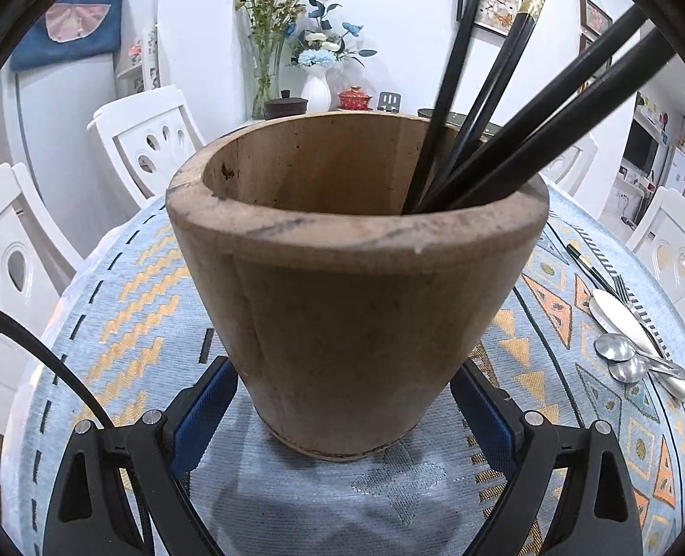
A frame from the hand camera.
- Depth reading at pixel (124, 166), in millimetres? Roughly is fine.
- 333 millimeters
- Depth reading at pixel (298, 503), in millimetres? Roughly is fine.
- 95 millimeters
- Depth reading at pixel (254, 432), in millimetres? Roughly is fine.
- 121 millimeters
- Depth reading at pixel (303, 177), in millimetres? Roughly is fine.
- 99 millimeters
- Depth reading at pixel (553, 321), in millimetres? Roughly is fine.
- 175 millimeters
